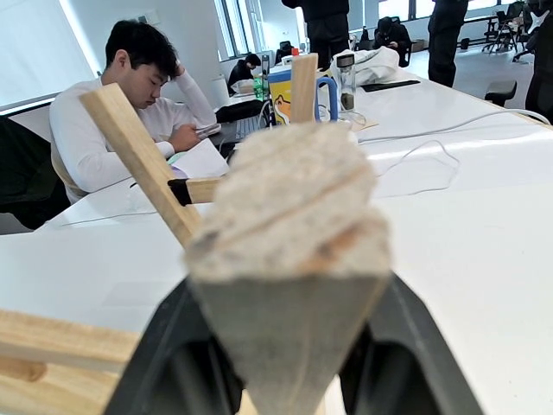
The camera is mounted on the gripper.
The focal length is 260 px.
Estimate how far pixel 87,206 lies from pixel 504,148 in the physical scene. Approx. 83.7 cm
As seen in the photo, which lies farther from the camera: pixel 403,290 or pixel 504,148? Pixel 504,148
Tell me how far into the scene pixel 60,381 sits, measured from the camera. Approx. 14.1 cm
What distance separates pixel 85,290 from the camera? Approx. 35.3 cm
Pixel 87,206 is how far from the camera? Approx. 58.5 cm
